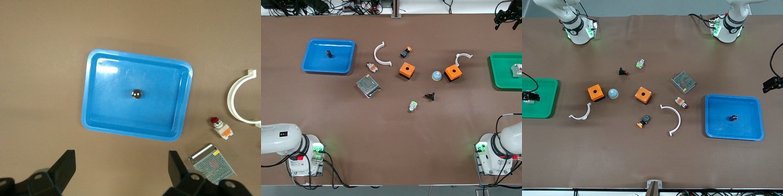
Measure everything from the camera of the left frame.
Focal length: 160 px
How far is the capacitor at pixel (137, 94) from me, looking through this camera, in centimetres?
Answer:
about 48.4 cm
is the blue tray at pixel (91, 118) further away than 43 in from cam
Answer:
no
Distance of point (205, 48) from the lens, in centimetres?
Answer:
about 51.6 cm
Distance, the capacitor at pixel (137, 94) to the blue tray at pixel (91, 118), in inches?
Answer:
about 7.3 in
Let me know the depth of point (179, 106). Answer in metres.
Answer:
about 0.521 m
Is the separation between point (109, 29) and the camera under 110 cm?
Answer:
yes
